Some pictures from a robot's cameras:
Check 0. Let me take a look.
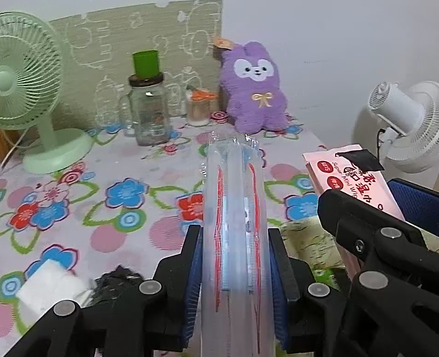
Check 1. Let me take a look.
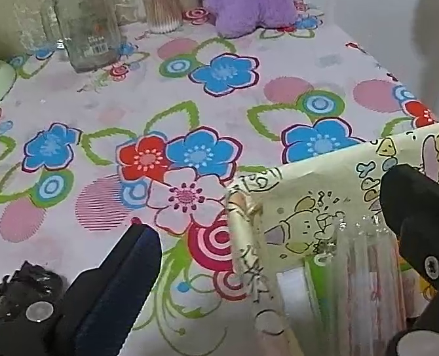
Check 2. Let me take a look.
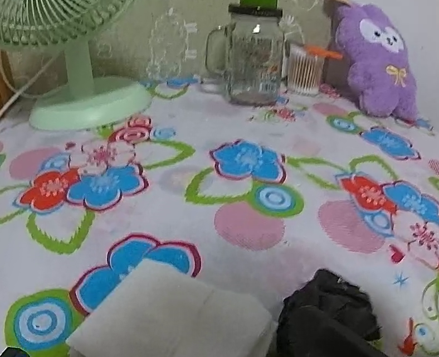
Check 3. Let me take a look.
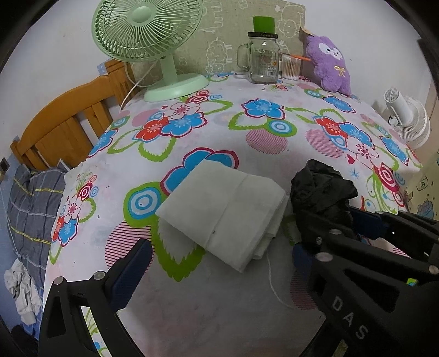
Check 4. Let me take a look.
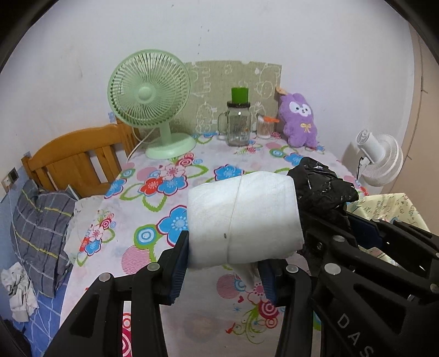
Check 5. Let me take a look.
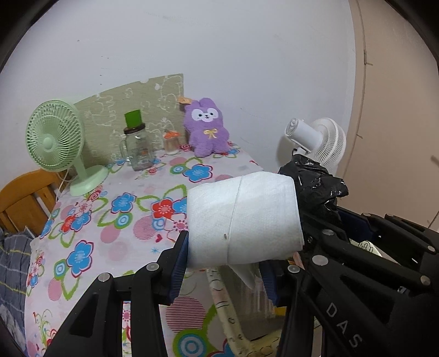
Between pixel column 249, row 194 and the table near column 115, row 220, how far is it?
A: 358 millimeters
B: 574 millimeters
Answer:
A: 358 millimeters
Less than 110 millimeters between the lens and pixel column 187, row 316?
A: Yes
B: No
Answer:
B: No
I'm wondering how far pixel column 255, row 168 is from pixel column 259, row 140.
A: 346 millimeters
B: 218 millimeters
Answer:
A: 346 millimeters
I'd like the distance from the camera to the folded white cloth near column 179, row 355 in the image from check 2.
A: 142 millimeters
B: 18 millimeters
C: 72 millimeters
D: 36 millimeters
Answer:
A: 142 millimeters
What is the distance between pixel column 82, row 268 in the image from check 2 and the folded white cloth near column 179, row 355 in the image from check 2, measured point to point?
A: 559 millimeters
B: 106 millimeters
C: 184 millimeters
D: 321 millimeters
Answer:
B: 106 millimeters
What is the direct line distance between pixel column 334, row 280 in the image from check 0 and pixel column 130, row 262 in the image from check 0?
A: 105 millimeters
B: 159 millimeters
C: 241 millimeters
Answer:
C: 241 millimeters
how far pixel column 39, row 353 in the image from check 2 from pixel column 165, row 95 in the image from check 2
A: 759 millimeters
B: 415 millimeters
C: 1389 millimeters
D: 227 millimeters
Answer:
B: 415 millimeters
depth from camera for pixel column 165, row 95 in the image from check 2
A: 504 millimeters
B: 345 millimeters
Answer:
A: 504 millimeters
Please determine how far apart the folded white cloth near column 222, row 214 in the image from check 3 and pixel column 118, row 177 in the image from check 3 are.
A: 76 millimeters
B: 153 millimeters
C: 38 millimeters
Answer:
B: 153 millimeters
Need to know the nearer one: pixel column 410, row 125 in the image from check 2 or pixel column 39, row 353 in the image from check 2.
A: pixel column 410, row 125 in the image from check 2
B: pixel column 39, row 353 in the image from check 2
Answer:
B: pixel column 39, row 353 in the image from check 2
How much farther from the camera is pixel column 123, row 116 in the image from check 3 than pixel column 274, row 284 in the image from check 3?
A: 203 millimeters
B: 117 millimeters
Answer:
A: 203 millimeters
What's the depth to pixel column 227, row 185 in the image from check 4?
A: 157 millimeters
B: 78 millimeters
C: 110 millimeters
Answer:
C: 110 millimeters
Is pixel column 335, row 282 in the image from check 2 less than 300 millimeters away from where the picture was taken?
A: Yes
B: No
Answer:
A: Yes
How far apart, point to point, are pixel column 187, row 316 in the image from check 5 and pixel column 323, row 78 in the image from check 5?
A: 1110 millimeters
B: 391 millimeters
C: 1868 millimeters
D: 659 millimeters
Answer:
A: 1110 millimeters
